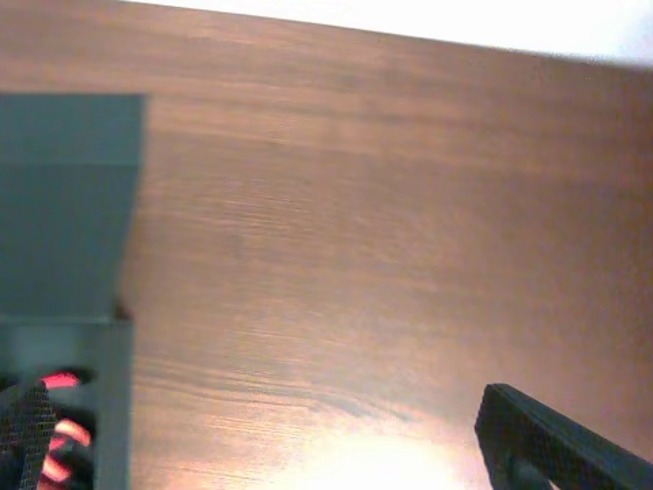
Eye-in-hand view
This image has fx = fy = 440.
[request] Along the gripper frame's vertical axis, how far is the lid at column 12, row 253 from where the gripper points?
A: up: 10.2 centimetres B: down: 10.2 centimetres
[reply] B: down: 10.2 centimetres
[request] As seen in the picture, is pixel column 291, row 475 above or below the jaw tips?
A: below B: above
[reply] A: below
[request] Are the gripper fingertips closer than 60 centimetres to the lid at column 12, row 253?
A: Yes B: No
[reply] A: Yes
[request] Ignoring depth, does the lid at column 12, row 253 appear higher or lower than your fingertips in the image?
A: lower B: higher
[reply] B: higher
